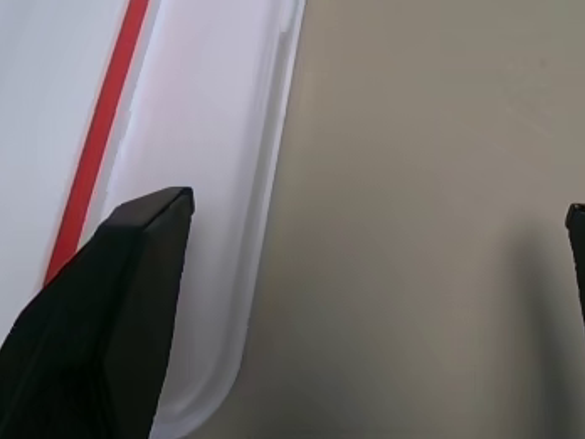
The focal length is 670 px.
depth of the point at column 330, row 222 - 5 inches.
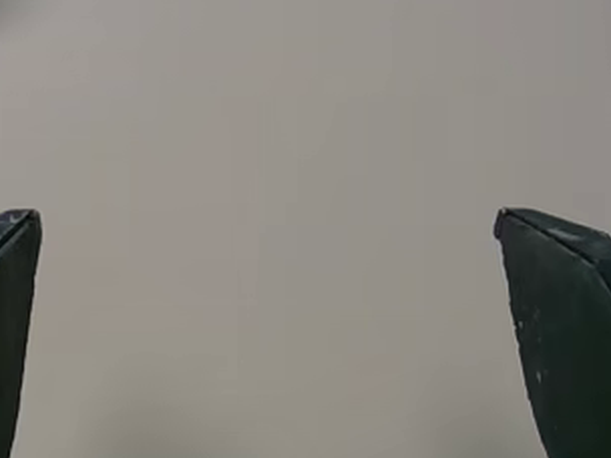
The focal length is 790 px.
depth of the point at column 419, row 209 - 10 inches.
